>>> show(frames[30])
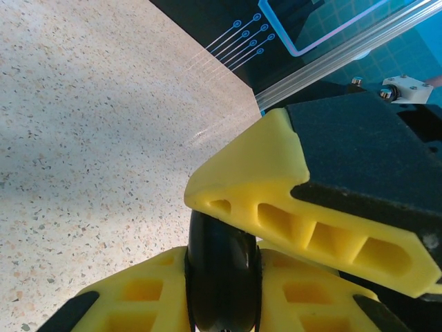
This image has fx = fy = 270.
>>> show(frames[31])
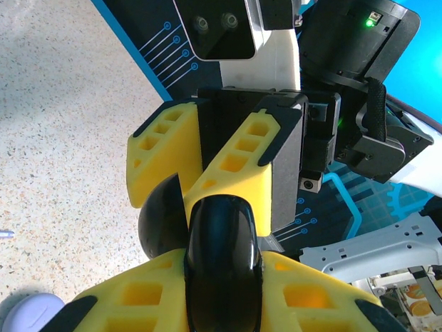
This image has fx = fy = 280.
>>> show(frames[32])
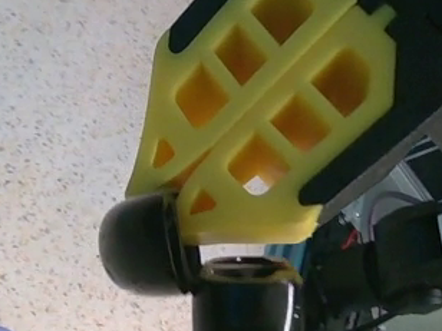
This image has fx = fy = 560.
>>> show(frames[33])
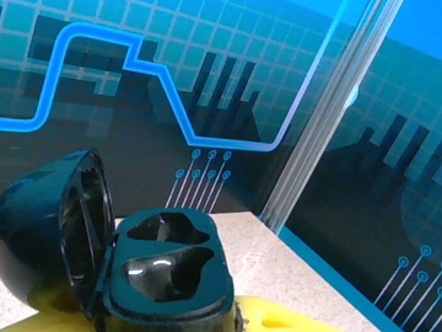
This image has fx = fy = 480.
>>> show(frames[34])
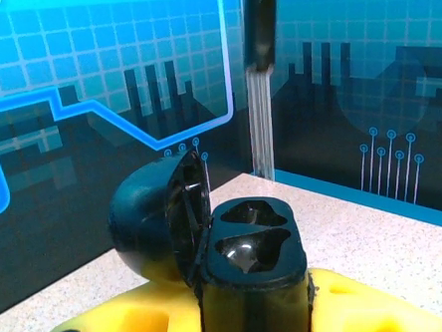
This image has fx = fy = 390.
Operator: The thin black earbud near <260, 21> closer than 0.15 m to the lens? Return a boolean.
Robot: true
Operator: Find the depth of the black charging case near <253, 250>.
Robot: 0.078 m
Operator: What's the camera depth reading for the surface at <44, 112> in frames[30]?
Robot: 0.214 m
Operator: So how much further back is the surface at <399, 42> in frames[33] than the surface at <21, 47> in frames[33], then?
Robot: 0.328 m
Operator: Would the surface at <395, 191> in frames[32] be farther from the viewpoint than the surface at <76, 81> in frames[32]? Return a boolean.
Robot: true
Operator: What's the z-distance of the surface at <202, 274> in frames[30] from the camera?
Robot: 0.070 m
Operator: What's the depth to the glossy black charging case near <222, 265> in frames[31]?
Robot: 0.069 m
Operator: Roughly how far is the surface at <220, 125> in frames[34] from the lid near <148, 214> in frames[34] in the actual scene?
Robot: 0.787 m
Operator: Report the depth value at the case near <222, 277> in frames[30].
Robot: 0.069 m
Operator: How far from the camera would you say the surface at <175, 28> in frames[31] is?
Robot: 0.648 m
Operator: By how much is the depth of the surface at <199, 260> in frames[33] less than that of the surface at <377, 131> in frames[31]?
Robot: 0.137 m
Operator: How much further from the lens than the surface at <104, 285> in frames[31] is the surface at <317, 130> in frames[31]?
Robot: 0.091 m
